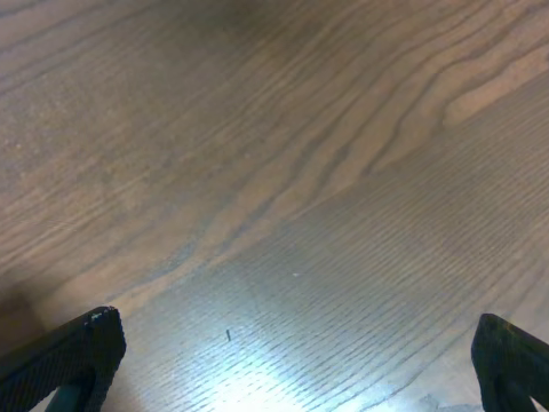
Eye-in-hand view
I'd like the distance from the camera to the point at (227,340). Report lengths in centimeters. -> 29.6
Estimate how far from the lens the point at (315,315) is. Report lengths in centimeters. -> 29.6
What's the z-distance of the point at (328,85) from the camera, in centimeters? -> 29.0
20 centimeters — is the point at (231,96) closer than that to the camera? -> No
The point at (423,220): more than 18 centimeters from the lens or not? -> Yes
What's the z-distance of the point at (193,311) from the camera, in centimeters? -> 29.5
